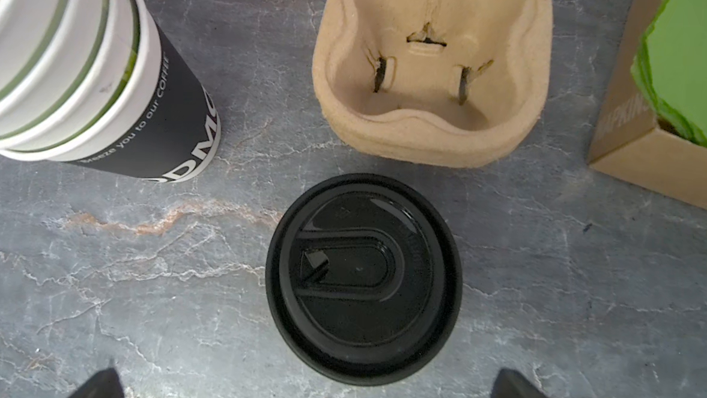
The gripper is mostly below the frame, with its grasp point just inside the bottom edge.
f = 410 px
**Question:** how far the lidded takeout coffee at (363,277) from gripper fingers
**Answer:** 8.9 cm.

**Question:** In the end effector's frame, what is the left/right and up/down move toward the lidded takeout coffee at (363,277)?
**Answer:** Right 2.8 cm, down 3.5 cm.

